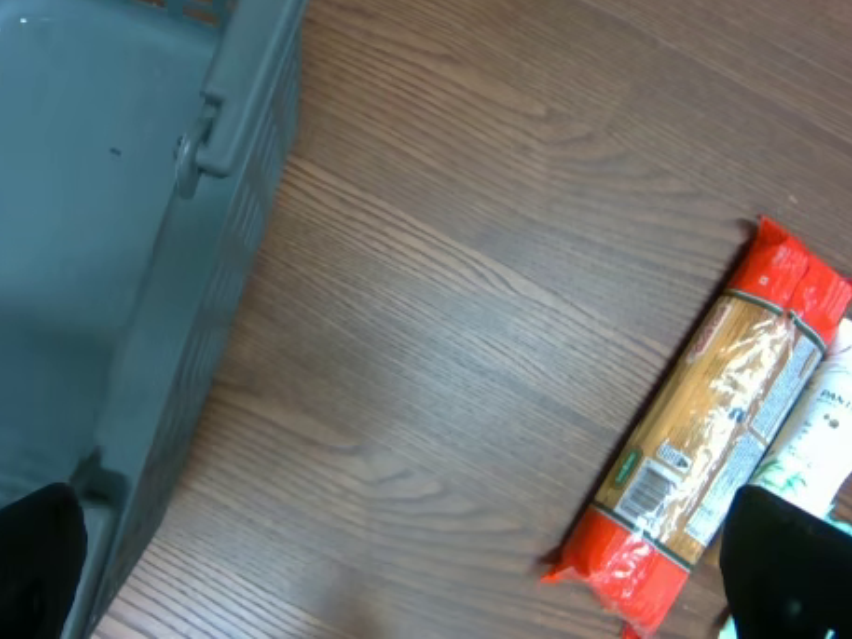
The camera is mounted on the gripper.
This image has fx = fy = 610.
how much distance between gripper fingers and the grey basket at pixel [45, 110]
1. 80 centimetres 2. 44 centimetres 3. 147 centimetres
2
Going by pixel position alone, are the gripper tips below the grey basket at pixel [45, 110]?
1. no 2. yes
2
